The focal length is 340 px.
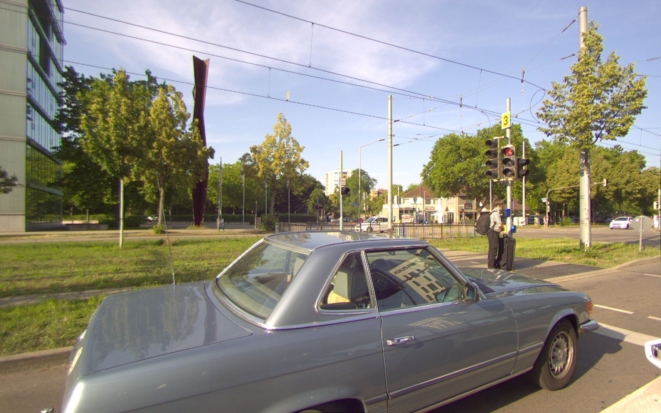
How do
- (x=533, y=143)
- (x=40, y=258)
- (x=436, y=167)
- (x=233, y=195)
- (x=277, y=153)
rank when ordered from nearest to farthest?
(x=40, y=258)
(x=277, y=153)
(x=436, y=167)
(x=233, y=195)
(x=533, y=143)

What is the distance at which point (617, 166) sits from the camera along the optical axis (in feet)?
208

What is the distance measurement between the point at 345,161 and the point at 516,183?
145 ft

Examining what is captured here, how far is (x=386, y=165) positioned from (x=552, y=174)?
43.0 meters

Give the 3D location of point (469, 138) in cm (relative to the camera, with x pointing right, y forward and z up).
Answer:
(2170, 5397, 1077)

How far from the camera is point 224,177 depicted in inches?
2354

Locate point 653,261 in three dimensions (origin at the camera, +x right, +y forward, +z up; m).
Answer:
(9.34, 9.89, -1.46)

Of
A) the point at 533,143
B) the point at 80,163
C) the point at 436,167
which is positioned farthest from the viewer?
the point at 533,143

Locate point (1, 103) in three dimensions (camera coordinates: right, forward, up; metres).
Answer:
(-26.91, 27.51, 8.26)

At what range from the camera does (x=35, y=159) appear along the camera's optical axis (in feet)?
104

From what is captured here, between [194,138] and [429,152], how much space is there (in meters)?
44.1

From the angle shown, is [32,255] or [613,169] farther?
[613,169]

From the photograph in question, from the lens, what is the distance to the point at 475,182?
2344 inches

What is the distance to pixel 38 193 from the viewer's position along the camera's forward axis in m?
32.6

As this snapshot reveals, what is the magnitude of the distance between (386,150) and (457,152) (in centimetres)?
3819

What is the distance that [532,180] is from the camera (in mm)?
58196

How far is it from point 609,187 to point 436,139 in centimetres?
3082

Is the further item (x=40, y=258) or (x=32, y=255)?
(x=32, y=255)

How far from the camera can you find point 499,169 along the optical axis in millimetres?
9296

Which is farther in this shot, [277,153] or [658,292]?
[277,153]

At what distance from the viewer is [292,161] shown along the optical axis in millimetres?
30846

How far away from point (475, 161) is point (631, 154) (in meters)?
38.2

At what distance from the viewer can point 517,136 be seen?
5988 cm
